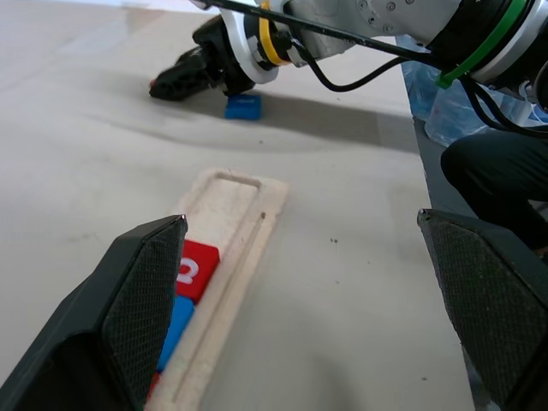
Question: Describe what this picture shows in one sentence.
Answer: A wrist-camera view of a pale tabletop with a wooden tray holding red and blue blocks, while another robot arm reaches toward a separate blue block near the top.

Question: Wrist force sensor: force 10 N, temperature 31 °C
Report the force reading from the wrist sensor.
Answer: 10 N

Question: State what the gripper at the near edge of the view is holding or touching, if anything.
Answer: Nothing

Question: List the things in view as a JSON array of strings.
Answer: ["robot arm", "gripper fingers", "wooden tray", "red blocks", "blue blocks", "table", "black cables", "clear plastic containers", "person's leg in dark clothing"]

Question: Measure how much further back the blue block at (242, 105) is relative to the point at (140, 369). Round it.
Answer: Roughly 0.22 meters.

